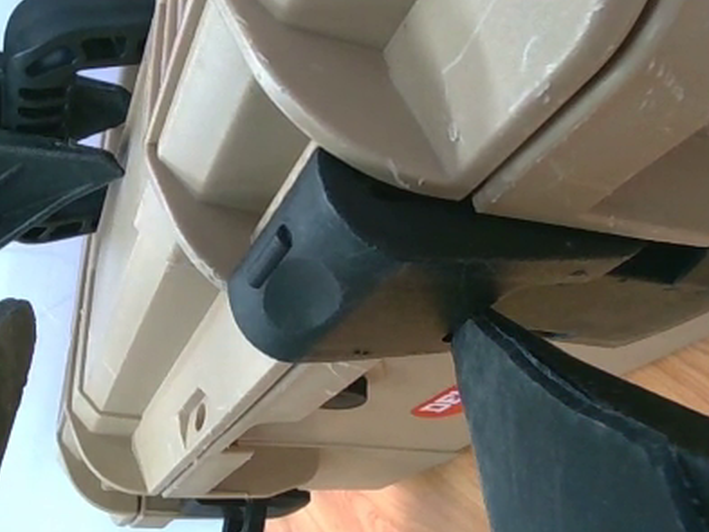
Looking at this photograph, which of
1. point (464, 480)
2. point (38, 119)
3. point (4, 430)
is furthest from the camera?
point (464, 480)

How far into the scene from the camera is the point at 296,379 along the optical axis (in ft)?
0.631

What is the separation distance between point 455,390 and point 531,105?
21.7 cm

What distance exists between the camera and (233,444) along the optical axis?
0.262 metres

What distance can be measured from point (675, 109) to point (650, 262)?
5.1cm

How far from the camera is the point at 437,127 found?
0.110 metres

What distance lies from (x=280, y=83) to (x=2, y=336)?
0.075m

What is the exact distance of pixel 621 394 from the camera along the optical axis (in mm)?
101

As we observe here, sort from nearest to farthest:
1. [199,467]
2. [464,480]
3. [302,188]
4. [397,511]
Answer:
1. [302,188]
2. [199,467]
3. [464,480]
4. [397,511]

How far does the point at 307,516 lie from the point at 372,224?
21.15 inches

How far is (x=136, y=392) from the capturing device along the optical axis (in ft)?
0.891

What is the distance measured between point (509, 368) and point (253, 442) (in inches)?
8.84

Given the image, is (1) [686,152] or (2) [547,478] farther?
(1) [686,152]

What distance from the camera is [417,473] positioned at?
450 millimetres

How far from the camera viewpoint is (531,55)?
94mm

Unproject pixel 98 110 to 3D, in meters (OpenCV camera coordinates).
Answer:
(-0.098, -0.059, 0.257)

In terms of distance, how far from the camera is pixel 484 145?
10.4cm

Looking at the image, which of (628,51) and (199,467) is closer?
(628,51)

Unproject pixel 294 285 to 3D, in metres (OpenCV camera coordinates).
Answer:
(-0.010, 0.003, 0.119)

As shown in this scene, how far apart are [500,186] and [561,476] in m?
0.042

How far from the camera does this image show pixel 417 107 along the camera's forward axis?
11.3cm

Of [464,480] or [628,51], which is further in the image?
[464,480]

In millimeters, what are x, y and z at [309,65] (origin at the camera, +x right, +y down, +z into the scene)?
(-7, -31, 108)
